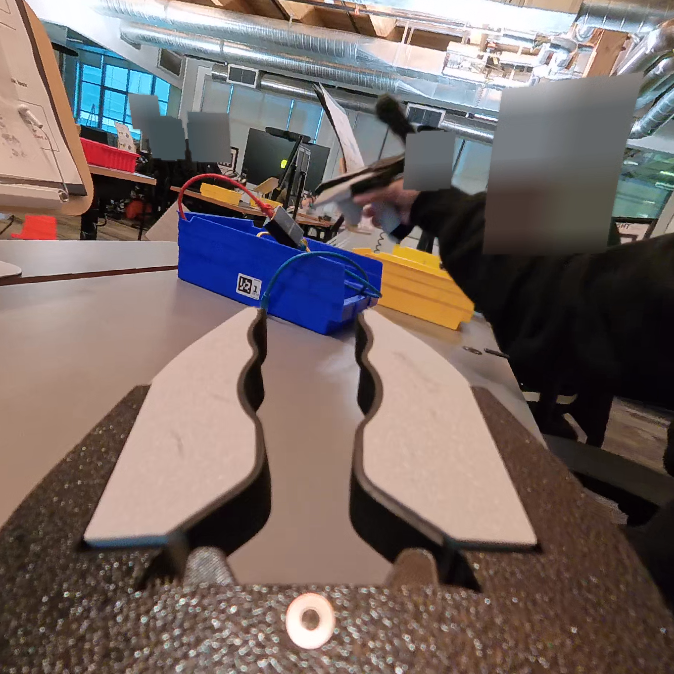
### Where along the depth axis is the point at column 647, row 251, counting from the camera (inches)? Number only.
17.4

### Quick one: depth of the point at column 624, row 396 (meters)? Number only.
0.451

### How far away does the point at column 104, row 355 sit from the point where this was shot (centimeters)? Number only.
33.0

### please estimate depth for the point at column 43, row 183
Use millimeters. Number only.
395

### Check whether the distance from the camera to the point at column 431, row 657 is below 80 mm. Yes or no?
yes

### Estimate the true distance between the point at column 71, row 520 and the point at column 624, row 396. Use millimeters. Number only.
526

